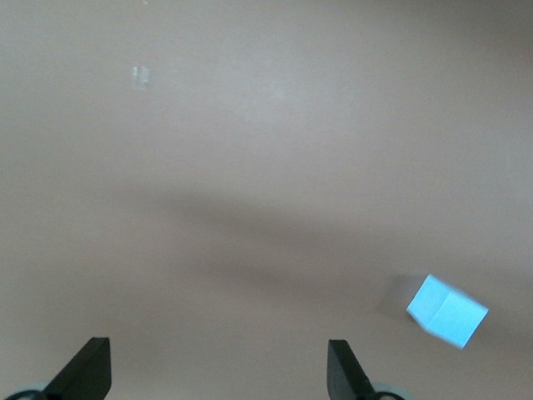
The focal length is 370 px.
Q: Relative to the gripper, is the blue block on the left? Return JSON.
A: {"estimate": false}
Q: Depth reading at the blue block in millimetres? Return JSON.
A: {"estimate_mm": 476}
